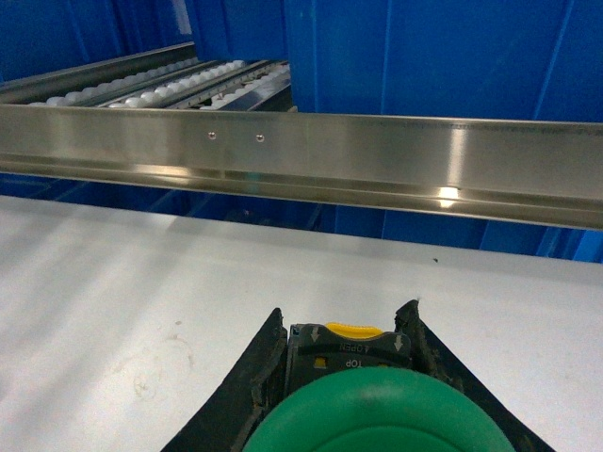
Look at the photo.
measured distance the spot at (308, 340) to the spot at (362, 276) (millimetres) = 355
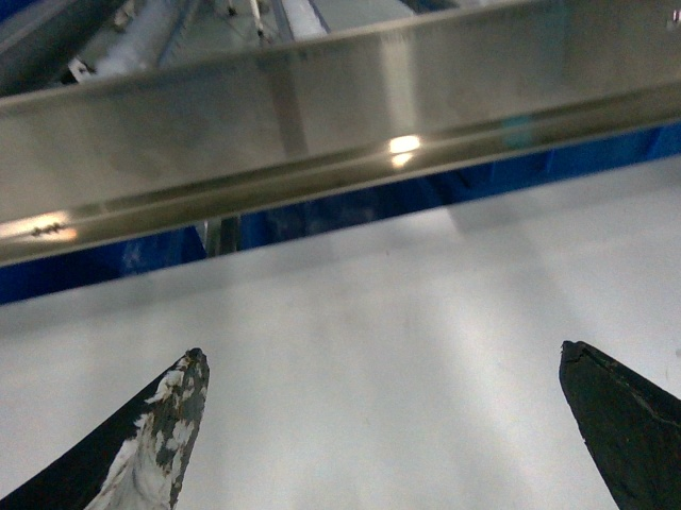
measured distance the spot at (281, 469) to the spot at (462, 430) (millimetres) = 111
